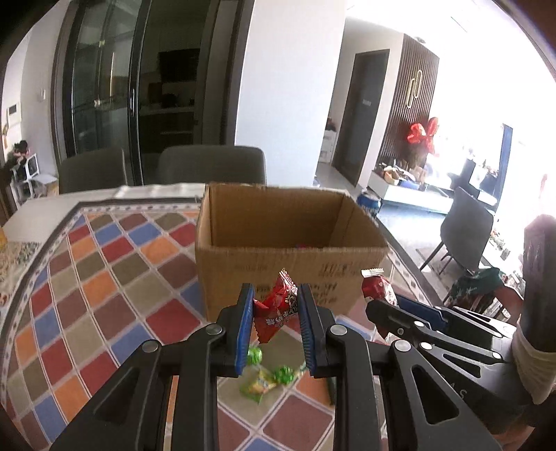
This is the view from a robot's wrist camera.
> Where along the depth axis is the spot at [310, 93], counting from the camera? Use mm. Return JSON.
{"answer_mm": 1132}
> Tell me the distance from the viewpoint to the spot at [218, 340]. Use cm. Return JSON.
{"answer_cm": 7.2}
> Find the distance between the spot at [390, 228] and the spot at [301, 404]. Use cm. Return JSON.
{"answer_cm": 221.3}
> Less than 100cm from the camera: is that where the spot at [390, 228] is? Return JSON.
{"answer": false}
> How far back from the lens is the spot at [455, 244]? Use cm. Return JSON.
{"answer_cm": 103.9}
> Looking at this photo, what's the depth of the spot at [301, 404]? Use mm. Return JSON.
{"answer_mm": 206}
